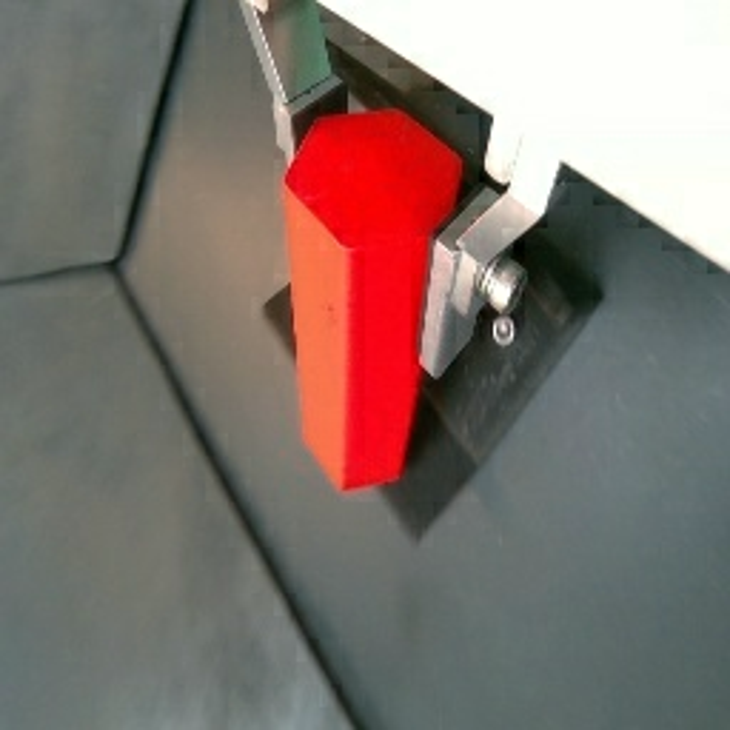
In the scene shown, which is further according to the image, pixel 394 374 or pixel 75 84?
pixel 75 84

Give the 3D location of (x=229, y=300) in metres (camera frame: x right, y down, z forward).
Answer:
(-0.087, -0.033, 0.306)

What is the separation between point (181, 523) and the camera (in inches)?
12.10

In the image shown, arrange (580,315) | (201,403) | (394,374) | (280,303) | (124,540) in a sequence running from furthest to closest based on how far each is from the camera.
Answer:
(201,403)
(124,540)
(280,303)
(580,315)
(394,374)

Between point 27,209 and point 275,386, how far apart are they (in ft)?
0.80

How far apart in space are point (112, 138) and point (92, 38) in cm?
4.9

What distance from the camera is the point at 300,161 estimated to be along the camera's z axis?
127mm

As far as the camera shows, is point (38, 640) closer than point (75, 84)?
Yes

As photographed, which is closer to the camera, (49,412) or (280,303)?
(280,303)

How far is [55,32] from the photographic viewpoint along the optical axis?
0.979ft

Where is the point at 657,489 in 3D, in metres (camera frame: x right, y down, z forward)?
(0.119, 0.037, 0.174)

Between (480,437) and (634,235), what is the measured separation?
8.8 centimetres

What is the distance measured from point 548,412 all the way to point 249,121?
218 millimetres

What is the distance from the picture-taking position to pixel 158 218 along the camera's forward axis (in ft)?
1.13

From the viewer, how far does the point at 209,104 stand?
0.30 m

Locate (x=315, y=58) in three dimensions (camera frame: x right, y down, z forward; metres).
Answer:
(-0.012, -0.068, 0.131)

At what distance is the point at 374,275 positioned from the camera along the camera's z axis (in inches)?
4.56

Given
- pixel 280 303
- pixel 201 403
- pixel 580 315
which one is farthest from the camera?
pixel 201 403

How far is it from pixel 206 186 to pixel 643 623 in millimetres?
309

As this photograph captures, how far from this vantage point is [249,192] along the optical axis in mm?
286

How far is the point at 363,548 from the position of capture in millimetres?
260

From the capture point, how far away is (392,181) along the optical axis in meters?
0.12

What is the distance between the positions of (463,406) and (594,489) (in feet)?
0.20
